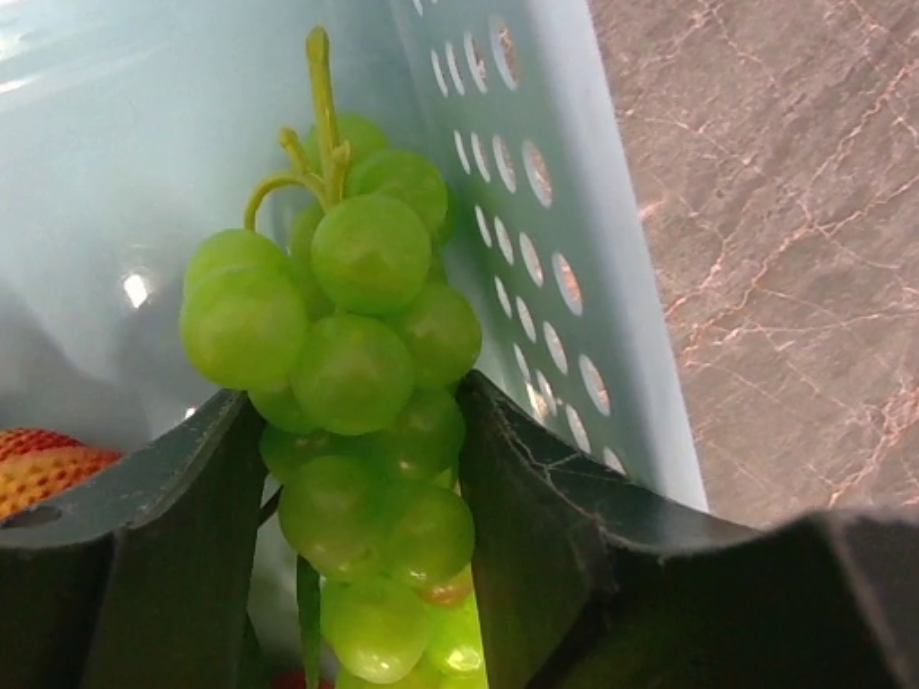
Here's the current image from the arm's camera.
Say whether the arm needs to shift left or right to align with the light-blue perforated plastic basket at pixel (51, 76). Answer: Left.
how far forward must the claw go to be level with the light-blue perforated plastic basket Answer: 50 mm.
